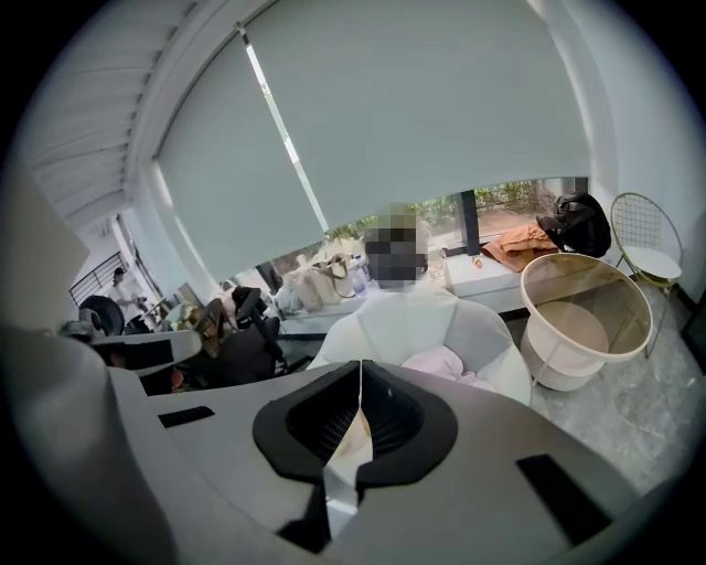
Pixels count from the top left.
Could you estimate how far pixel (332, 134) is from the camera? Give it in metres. ~0.684 m.
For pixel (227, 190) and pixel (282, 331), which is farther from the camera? Pixel (282, 331).
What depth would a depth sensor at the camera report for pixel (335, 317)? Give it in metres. ~1.158 m.
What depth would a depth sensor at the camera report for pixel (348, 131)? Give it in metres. ~0.666 m.
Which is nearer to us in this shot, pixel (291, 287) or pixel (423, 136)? Pixel (423, 136).
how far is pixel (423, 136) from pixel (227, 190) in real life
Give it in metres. ~1.349 m.
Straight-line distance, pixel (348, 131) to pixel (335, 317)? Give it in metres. ~1.122 m.
